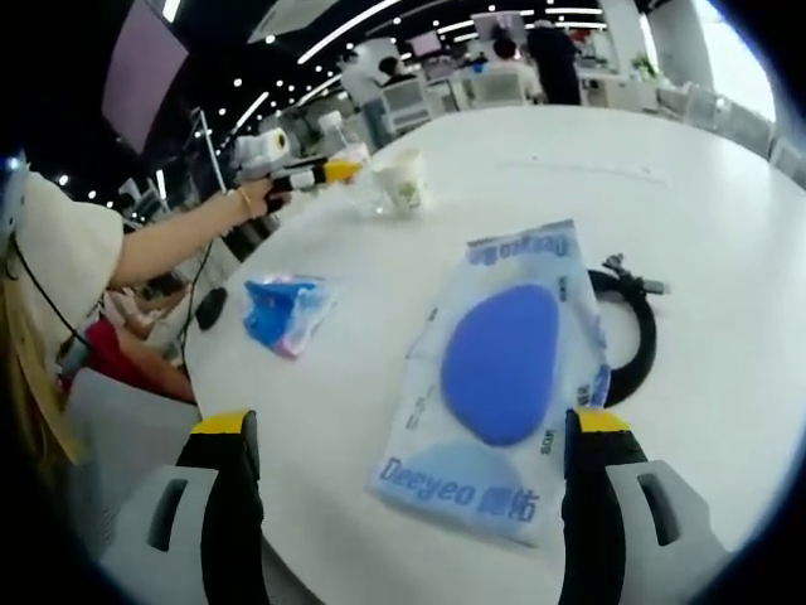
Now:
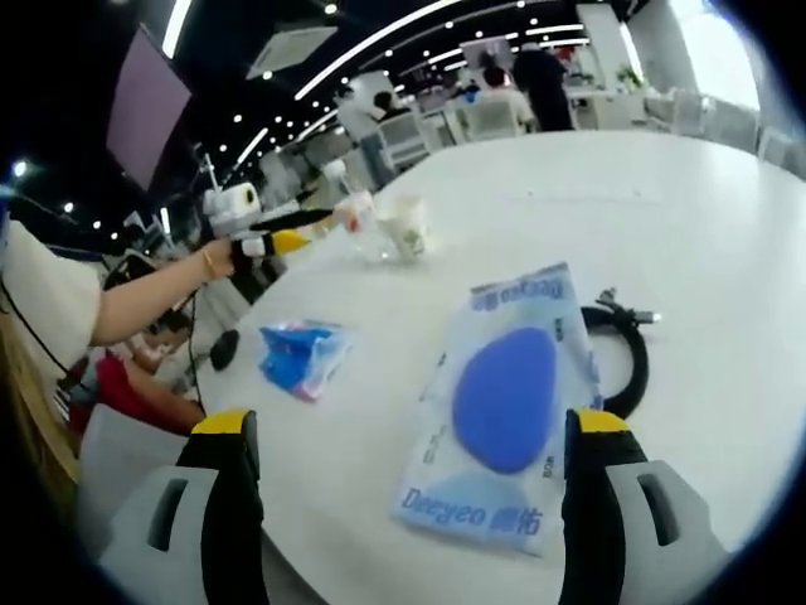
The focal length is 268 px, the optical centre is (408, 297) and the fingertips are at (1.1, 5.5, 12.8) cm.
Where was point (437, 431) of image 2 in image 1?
[424, 393]
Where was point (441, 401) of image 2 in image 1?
[429, 360]
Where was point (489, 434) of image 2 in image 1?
[481, 399]
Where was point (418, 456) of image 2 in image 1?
[401, 421]
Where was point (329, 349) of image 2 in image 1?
[313, 302]
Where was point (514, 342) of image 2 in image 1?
[513, 299]
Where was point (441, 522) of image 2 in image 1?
[422, 499]
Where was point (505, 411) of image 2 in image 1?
[501, 374]
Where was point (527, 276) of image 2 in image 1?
[529, 231]
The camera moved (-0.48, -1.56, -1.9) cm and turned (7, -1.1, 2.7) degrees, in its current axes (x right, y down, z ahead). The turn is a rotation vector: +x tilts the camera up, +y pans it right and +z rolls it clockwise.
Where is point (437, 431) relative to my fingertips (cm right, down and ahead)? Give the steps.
Match in image 1: (424, 393)
Lens distortion: small
With the camera's turn undone = (424, 393) rotated by (-7, 1.1, -2.7) degrees = (436, 431)
Parallax in x = 436 - 437 = -1 px, too small to triangulate
Estimated depth ~ 17.6 cm
Right of the camera ~ 2.1 cm
Down from the camera ~ 9.7 cm
Offset = (right, down, depth) - fingertips = (2.1, 9.7, 17.6) - (1.1, 5.5, 12.8) = (1.0, 4.2, 4.8) cm
Would the fingertips close on that exact spot? no
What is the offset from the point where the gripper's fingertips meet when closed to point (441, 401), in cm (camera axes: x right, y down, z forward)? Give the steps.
Match in image 1: (429, 360)
Lens distortion: small
With the camera's turn undone = (429, 360) rotated by (-7, 1.1, -2.7) degrees = (439, 395)
Parallax in y = 395 - 401 = -6 px, too small to triangulate
Estimated depth ~ 19.5 cm
Right of the camera ~ 2.5 cm
Down from the camera ~ 8.0 cm
Offset = (right, down, depth) - fingertips = (2.5, 8.0, 19.5) - (1.1, 5.5, 12.8) = (1.4, 2.5, 6.7) cm
Would the fingertips close on that exact spot? no
